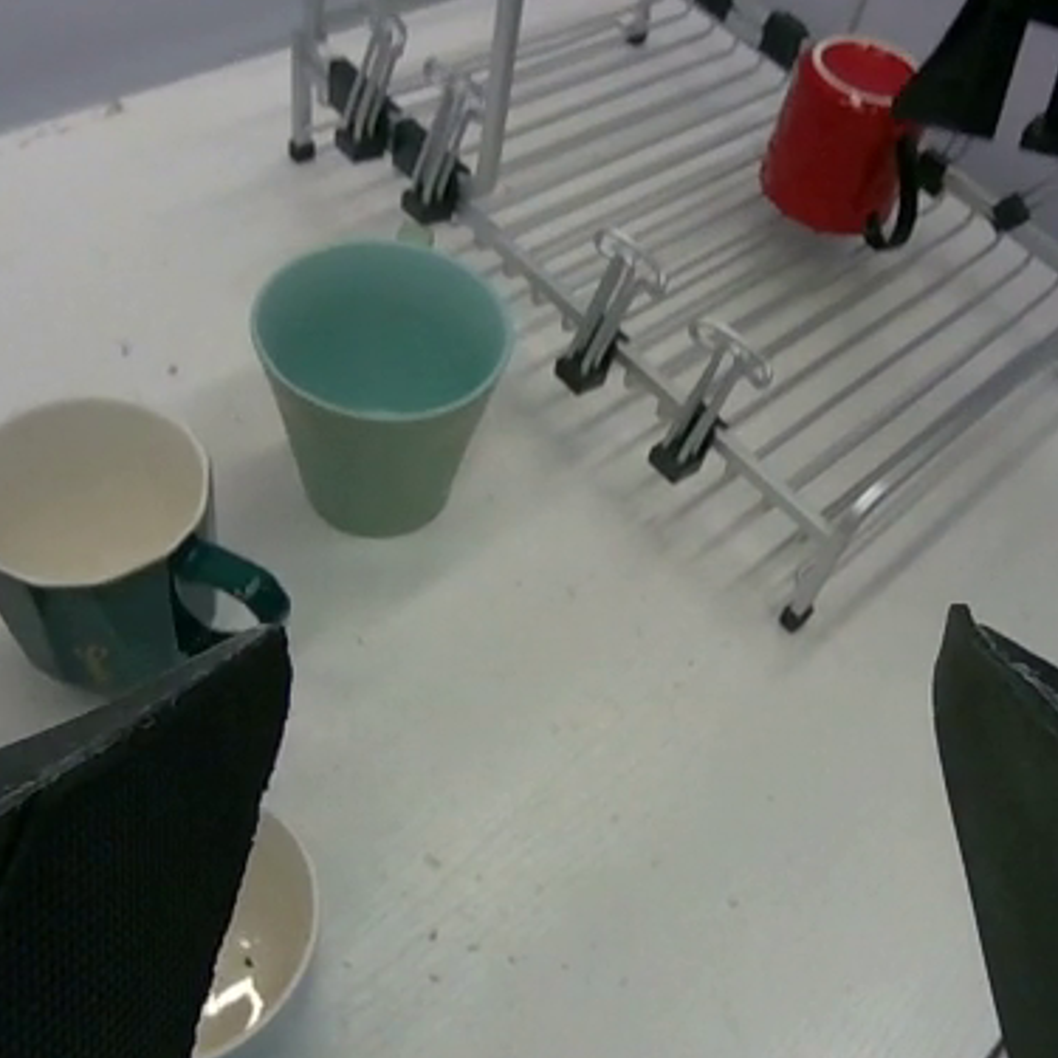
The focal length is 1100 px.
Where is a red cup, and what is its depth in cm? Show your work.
Location: (836, 176)
Opposite edges: (839, 38), (839, 232)
Size in the image = 232 − 38 = 194 px
Real size ≈ 11.1 cm
Depth = focal length × real size ÷ size in the image = 1100 × 11.1 ÷ 194 = 62.9 cm
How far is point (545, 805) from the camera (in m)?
0.468
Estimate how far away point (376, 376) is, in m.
0.534
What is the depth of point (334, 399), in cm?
53.0
